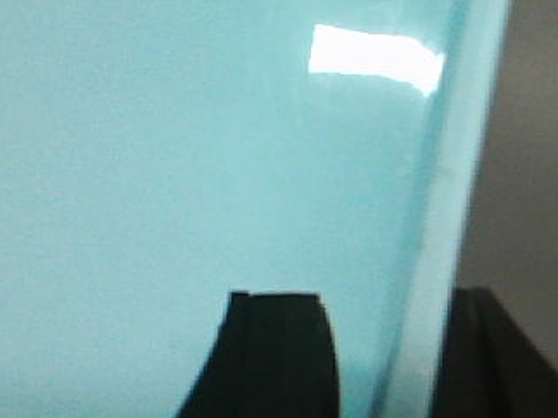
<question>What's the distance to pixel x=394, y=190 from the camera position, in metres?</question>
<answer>0.211 metres.</answer>
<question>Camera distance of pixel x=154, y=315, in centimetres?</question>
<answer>21.2 centimetres.</answer>
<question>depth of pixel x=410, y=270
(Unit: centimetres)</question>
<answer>12.1 centimetres.</answer>
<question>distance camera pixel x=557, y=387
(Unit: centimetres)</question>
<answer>8.9 centimetres.</answer>
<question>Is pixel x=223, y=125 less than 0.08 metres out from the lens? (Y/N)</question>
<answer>N.</answer>
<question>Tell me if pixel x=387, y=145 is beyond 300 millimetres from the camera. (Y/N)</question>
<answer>N.</answer>
